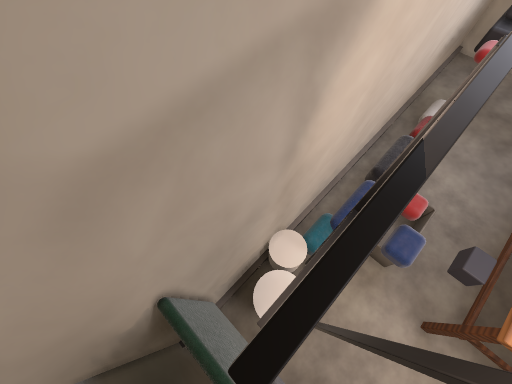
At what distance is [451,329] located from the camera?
1512 millimetres

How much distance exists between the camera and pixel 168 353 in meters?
1.509

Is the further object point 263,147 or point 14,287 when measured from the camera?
point 263,147

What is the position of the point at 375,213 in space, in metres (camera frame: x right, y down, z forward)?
(0.116, 0.021, 0.230)

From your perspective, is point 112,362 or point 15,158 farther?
point 112,362

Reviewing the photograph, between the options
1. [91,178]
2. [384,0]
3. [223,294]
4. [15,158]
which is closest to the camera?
[15,158]

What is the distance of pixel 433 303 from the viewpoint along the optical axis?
188.1 cm

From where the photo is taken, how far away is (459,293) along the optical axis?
6.250 ft

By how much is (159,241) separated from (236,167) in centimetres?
28.6

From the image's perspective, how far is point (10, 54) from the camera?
0.214 meters

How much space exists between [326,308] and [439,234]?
2.509 meters

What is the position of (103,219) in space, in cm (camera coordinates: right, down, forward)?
(-27.4, 4.9, 42.6)

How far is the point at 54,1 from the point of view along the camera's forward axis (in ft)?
0.701

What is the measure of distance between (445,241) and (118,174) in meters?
2.594

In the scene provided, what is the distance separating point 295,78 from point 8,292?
0.706 m

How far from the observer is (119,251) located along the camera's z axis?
20.50 inches

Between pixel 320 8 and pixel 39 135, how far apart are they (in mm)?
551

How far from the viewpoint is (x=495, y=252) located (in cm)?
203.4

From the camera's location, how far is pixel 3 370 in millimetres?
487

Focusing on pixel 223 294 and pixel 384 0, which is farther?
pixel 223 294

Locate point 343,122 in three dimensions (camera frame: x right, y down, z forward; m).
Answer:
(0.458, -0.364, 1.237)

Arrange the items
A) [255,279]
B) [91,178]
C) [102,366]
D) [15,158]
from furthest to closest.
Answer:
1. [255,279]
2. [102,366]
3. [91,178]
4. [15,158]

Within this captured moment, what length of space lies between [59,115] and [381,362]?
227.8cm
